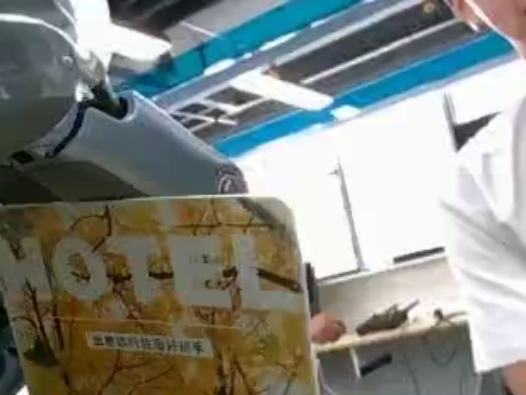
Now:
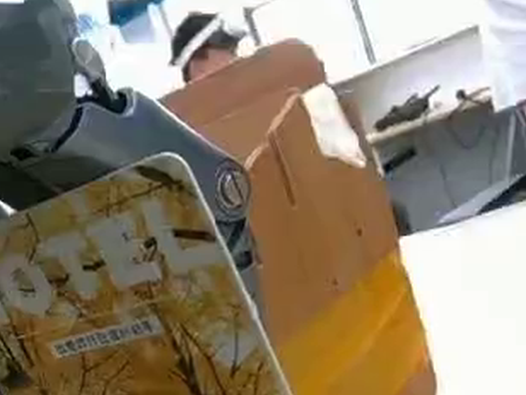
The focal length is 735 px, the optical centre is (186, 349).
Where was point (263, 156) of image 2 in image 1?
out of view
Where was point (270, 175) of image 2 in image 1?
out of view
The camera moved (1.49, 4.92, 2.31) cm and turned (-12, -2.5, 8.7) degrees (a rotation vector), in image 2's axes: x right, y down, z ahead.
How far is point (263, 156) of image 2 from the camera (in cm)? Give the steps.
Same point in image 1: out of view, so can't triangulate
Depth by eye ~ 20.8 cm
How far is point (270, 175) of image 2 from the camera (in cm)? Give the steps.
Same point in image 1: out of view, so can't triangulate
Depth by eye ~ 20.9 cm
